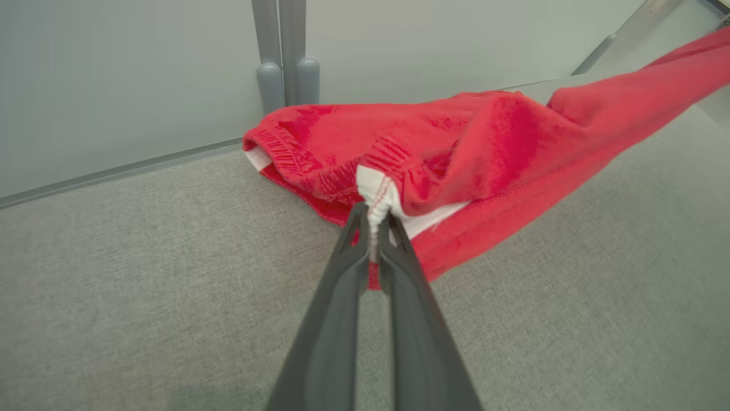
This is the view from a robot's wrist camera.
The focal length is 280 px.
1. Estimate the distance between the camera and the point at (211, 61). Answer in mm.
Approximately 404 mm
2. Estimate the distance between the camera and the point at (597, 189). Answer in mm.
Approximately 267 mm
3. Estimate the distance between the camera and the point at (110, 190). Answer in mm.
Approximately 189 mm
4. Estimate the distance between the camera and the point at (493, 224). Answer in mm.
Approximately 140 mm
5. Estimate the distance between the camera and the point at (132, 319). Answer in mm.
Approximately 147 mm
